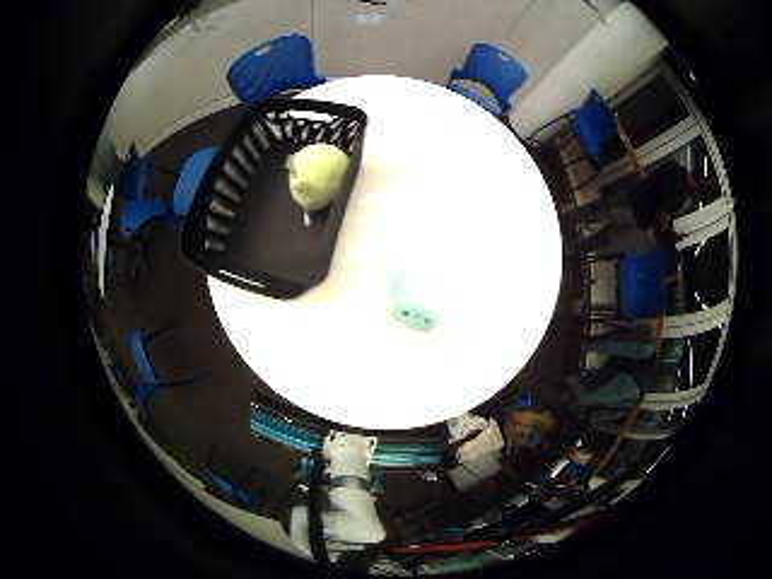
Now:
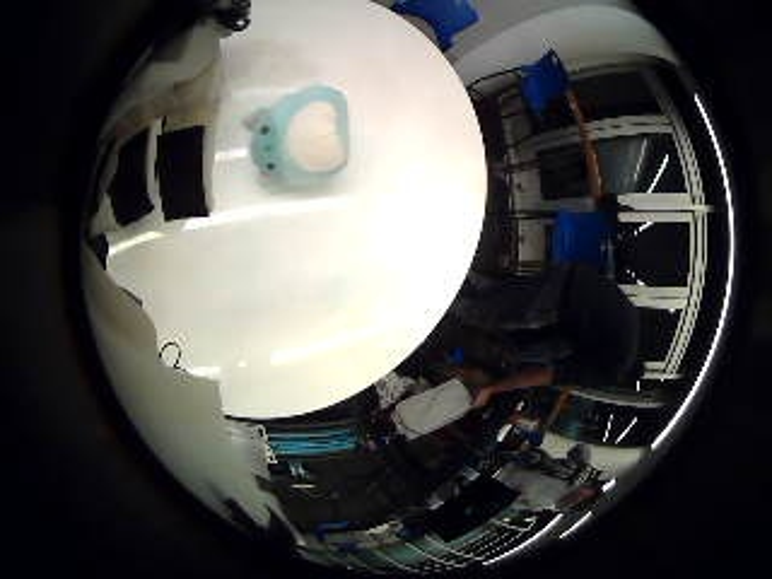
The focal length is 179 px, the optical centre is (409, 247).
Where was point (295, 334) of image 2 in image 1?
[440, 367]
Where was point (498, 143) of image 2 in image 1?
[564, 188]
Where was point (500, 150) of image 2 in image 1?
[567, 194]
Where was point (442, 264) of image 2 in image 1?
[532, 319]
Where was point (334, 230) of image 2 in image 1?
[470, 300]
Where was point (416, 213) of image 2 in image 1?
[516, 284]
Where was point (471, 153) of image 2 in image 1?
[549, 228]
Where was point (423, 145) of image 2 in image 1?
[518, 233]
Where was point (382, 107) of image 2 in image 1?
[490, 208]
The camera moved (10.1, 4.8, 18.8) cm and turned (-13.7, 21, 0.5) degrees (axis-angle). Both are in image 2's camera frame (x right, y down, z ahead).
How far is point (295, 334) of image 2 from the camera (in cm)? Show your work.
Same point in image 1: (440, 367)
Lens distortion: too large to triangulate
Depth by eye: about 22.7 cm
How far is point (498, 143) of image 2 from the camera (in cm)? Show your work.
Same point in image 1: (564, 188)
Lens distortion: too large to triangulate
Depth by eye: about 202.8 cm
